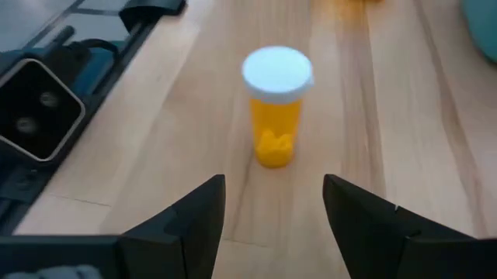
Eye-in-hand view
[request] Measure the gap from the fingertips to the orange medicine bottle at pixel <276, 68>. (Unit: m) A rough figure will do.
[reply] My estimate: 0.05 meters.
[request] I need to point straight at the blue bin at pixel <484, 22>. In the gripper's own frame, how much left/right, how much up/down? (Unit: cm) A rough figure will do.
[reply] It's 15 centimeters right and 7 centimeters up.
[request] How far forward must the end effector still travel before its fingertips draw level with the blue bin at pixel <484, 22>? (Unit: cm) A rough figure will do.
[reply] Looks like 9 centimeters.
